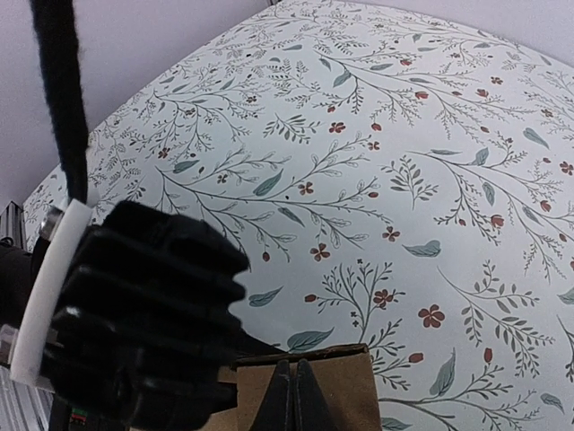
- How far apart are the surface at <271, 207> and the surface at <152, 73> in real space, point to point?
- 18.1 in.
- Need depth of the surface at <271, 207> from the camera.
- 10.2 in.
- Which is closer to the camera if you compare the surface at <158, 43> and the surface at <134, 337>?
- The surface at <134, 337>.
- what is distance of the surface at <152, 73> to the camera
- 20.7 in.
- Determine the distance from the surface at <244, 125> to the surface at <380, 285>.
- 9.1 in.
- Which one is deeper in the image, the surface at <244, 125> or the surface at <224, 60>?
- The surface at <224, 60>.
